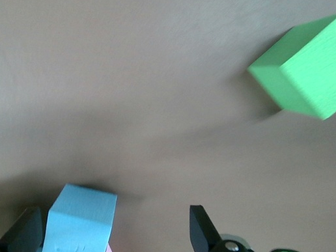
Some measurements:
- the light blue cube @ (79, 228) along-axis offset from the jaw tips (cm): 5.2
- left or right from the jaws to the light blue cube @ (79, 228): left
